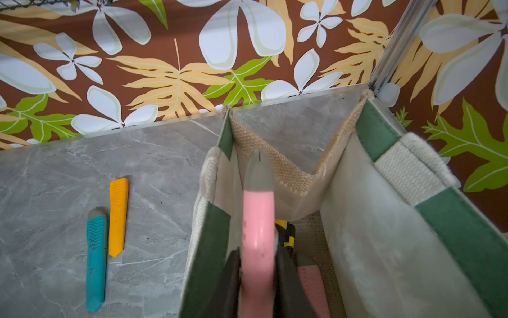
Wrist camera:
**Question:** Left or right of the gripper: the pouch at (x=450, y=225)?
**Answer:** Right

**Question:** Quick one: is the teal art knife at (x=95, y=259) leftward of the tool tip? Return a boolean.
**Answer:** True

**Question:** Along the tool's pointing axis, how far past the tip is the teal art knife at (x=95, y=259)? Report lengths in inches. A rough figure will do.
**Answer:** 5in

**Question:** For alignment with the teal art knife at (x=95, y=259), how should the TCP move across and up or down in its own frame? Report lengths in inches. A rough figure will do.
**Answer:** Left 10in / down 7in

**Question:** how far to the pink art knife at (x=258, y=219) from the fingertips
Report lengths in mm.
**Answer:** 34mm

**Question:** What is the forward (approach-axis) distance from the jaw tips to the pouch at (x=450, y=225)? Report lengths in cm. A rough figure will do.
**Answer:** 2cm

